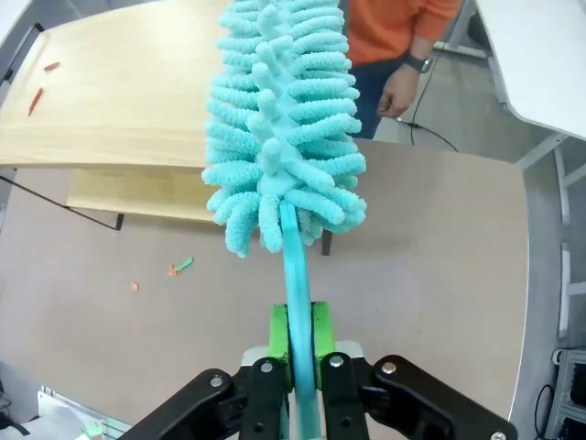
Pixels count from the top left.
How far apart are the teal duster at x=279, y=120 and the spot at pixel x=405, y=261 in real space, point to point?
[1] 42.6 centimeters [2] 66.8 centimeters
1
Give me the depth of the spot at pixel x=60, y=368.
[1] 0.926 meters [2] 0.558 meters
2
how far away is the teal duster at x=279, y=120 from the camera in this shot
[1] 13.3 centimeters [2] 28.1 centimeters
1
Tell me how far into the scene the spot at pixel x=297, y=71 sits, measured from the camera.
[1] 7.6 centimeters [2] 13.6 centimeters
2
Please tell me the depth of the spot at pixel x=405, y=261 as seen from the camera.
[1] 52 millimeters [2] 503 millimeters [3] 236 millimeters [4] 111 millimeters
2
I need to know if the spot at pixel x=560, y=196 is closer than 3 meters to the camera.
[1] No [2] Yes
2
